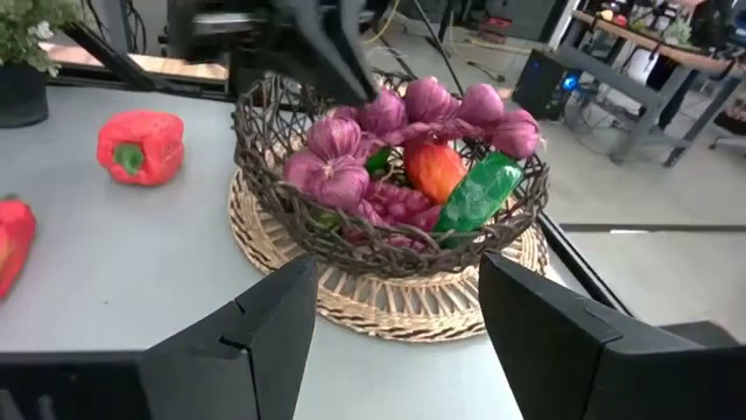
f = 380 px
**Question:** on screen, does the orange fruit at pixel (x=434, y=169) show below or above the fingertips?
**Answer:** above

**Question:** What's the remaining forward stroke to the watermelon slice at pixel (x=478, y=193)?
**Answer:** 20.5 centimeters

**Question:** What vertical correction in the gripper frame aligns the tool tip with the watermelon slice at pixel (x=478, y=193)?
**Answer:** 4.4 centimeters down

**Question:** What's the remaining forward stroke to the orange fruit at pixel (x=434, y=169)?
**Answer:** 31.6 centimeters

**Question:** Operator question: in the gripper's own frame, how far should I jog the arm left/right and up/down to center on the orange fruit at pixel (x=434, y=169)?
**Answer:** 5.9 centimeters to the right / 5.4 centimeters down

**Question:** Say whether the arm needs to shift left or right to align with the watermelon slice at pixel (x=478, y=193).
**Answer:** right

